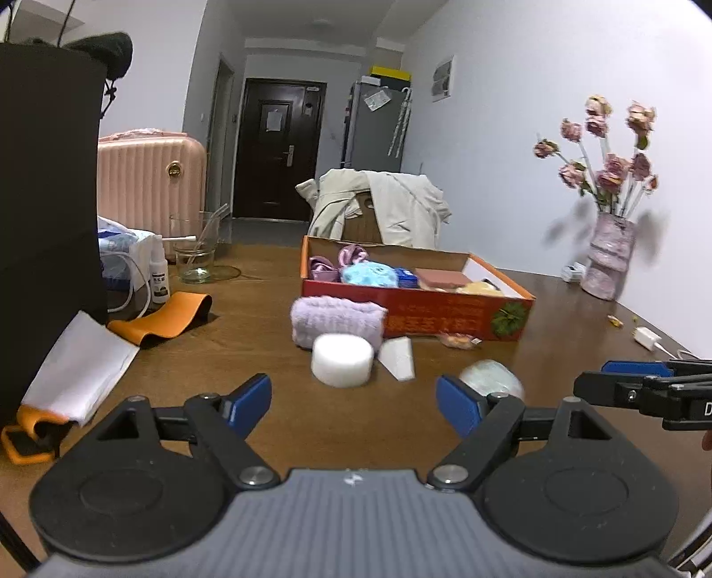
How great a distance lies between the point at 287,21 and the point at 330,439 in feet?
14.120

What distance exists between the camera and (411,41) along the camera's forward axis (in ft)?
8.952

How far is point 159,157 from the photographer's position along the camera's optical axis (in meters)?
0.472

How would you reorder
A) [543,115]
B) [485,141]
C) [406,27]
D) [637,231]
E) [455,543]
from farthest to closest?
[406,27], [485,141], [543,115], [637,231], [455,543]

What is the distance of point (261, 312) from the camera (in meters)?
0.442

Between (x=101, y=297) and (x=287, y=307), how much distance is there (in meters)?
0.258

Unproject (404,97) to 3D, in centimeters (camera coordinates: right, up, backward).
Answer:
(48.2, 191.7, -275.7)

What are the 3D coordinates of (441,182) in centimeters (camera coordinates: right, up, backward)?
(59.6, 79.1, -214.5)

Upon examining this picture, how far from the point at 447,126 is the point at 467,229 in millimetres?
828

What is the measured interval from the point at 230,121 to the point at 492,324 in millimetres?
4466

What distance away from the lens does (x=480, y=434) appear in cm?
7.6

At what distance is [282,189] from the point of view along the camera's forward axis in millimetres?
4568

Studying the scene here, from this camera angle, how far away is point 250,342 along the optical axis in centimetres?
36.7

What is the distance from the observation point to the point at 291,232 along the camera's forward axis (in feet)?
13.283

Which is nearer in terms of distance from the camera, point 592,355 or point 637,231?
point 592,355

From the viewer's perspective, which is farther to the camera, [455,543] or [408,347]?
[408,347]

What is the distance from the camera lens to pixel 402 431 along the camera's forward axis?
10.64 inches

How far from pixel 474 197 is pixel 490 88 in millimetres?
649

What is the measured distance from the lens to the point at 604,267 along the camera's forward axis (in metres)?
0.735

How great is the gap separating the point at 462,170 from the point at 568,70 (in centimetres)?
100.1

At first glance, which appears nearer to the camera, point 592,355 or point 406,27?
point 592,355

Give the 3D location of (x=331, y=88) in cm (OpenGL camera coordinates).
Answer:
(-32.3, 296.7, -405.9)

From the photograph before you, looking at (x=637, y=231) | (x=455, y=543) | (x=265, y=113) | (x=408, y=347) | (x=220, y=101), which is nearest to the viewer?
(x=455, y=543)
